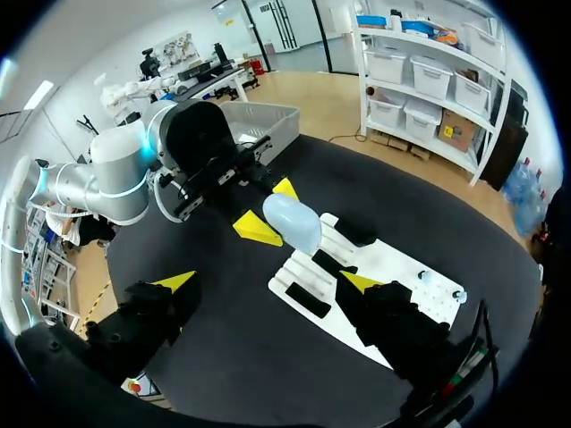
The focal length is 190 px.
the spot at pixel (223,297) depth ... 11.0 inches
camera-to-spot at pixel (277,287) distance ... 10.6 inches
viewer distance to the spot at pixel (166,64) ... 94.3 inches
depth of the spot at pixel (231,205) ... 6.9 inches
the spot at pixel (179,87) camera distance ... 55.0 inches
the spot at pixel (209,264) z distance from camera ... 12.5 inches
